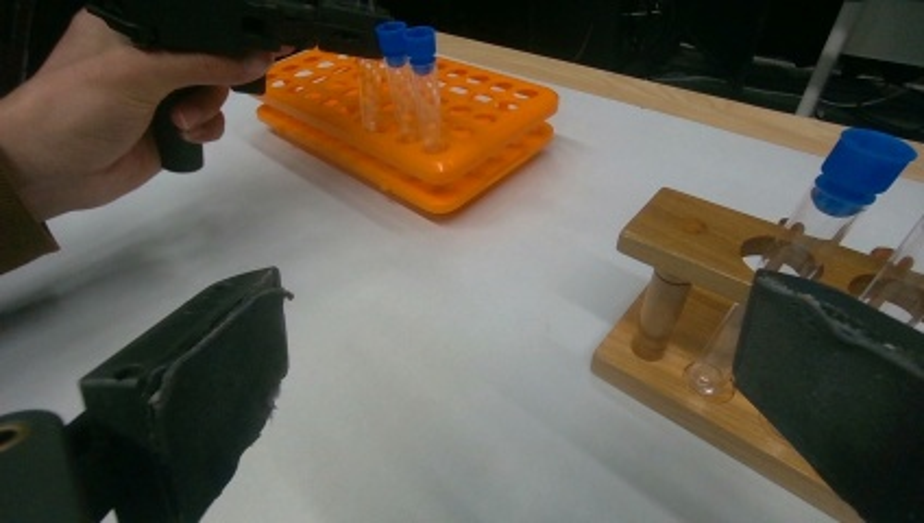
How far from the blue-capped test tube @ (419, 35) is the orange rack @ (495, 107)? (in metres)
0.094 metres
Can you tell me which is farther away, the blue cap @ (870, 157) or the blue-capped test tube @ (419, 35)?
the blue-capped test tube
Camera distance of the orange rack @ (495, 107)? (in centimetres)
32.2 centimetres
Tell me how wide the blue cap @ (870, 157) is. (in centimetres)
1.5 centimetres
